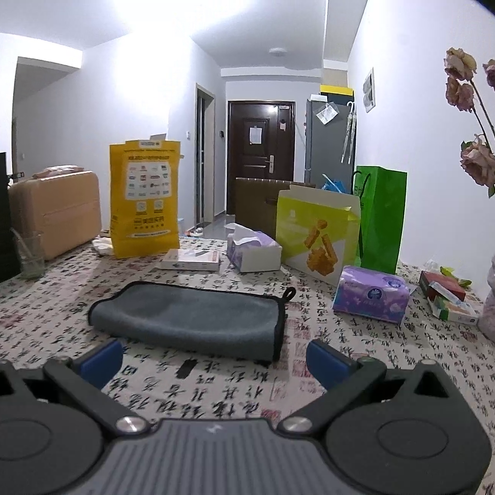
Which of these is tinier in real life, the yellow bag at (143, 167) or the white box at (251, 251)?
The white box.
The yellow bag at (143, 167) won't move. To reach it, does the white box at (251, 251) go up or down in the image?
Up.
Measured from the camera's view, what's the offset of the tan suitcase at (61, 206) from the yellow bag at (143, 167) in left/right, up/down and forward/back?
262mm left, 66mm down and 66mm forward.
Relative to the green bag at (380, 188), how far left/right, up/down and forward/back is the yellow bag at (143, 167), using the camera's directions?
530mm left, 70mm up and 113mm forward.
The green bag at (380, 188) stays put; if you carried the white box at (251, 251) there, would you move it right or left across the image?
Right.
